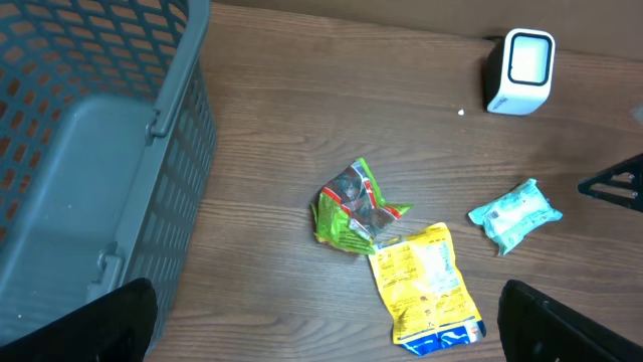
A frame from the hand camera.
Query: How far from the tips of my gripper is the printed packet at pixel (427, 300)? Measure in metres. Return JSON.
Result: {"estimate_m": 0.435}
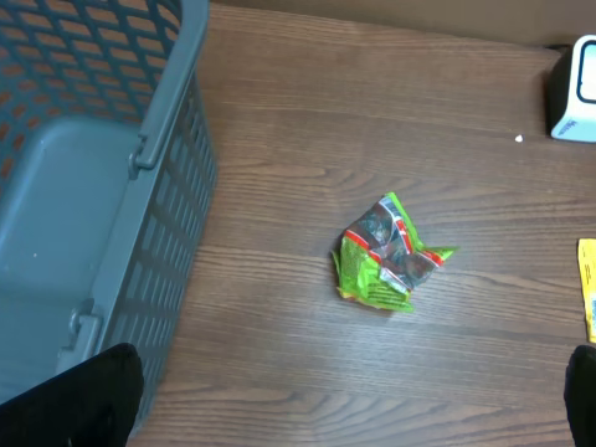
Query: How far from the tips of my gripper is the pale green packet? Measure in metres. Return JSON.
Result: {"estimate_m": 0.391}
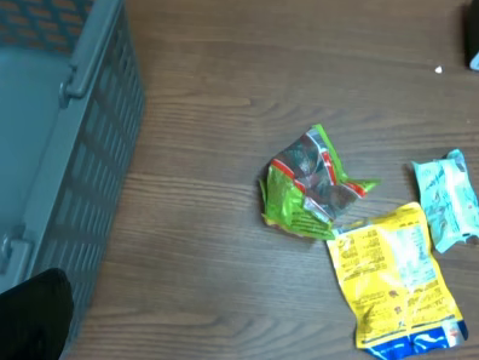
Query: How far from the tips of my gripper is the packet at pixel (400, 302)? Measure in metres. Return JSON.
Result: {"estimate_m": 0.437}
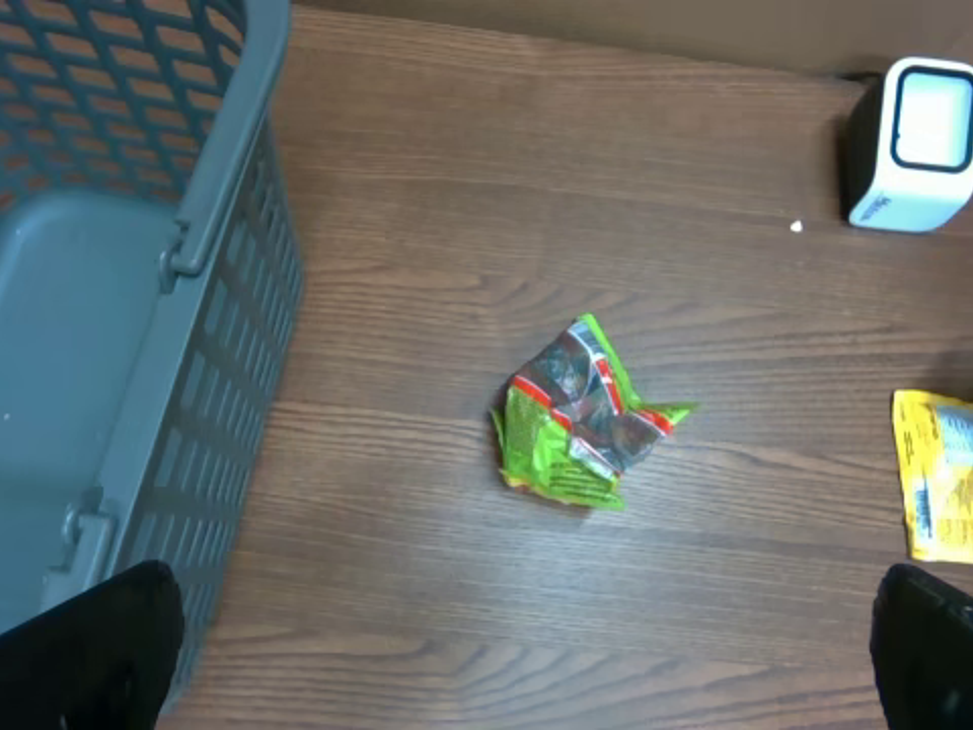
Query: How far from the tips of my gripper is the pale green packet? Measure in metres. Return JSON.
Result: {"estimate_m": 0.391}
